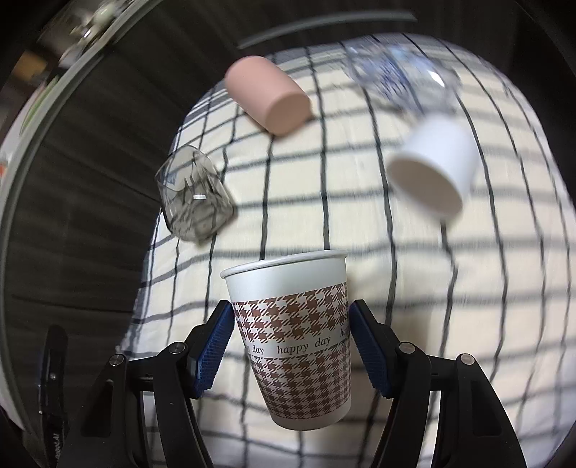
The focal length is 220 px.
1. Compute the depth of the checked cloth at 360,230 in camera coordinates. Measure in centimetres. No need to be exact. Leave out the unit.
18
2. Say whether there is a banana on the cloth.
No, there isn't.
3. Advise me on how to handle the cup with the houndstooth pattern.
Grip it gently around the sides so that it doesn't get crushed.
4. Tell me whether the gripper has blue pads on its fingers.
Yes, it does.
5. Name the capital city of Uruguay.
Montevideo
